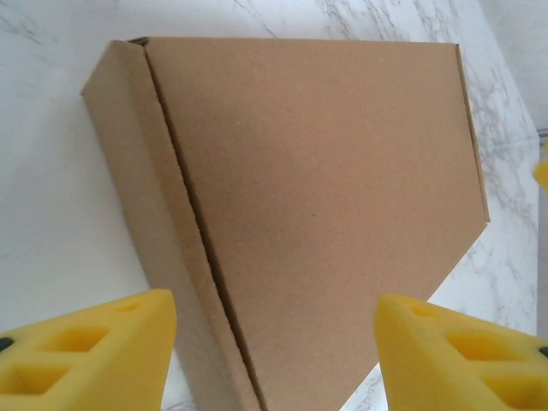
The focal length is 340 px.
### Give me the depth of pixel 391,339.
83 mm

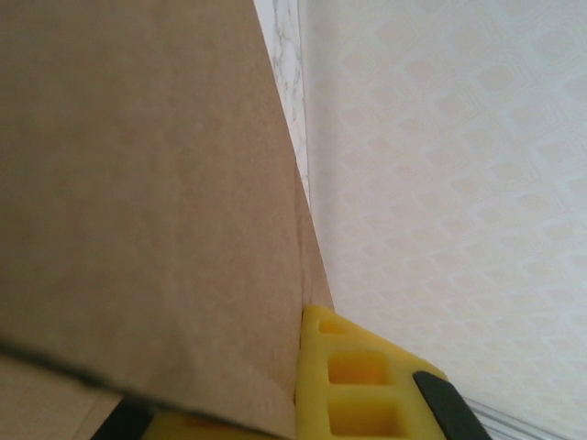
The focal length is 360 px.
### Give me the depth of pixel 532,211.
397 mm

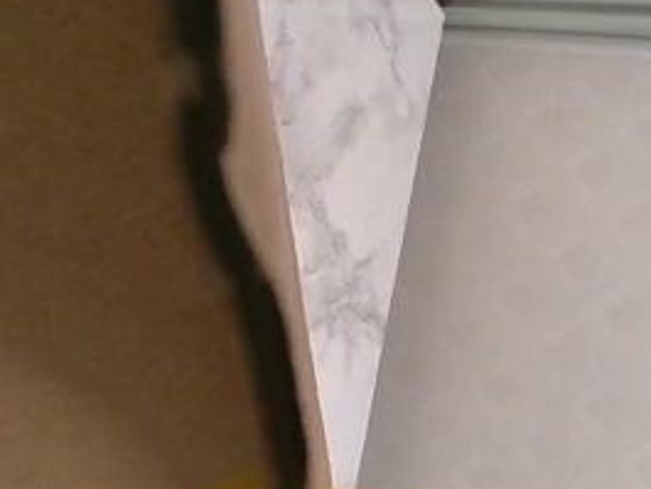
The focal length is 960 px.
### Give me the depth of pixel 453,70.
743 mm

